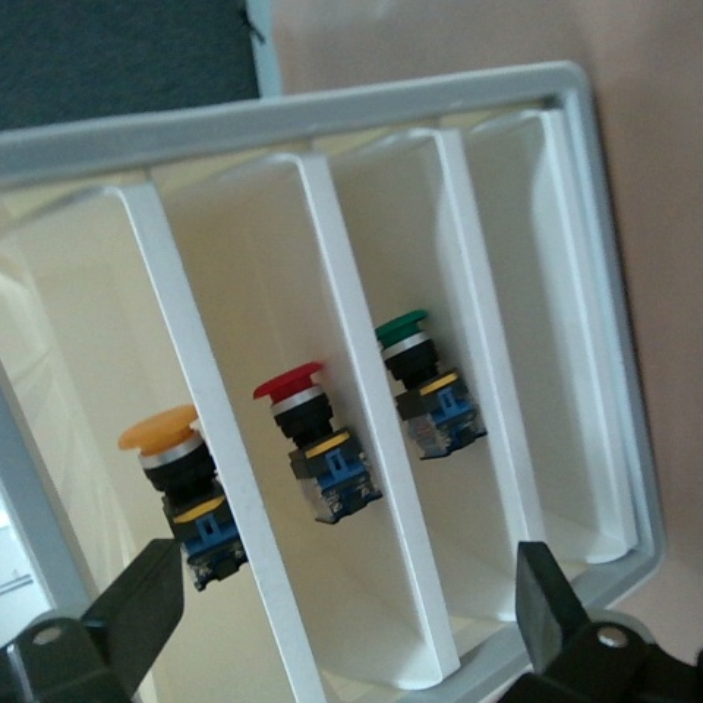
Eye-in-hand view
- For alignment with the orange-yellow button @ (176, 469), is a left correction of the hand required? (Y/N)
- Y.
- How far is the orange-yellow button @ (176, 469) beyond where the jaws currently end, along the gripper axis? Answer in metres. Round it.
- About 0.09 metres.
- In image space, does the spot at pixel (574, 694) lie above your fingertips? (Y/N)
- N.
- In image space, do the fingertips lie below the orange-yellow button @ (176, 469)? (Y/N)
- Y.
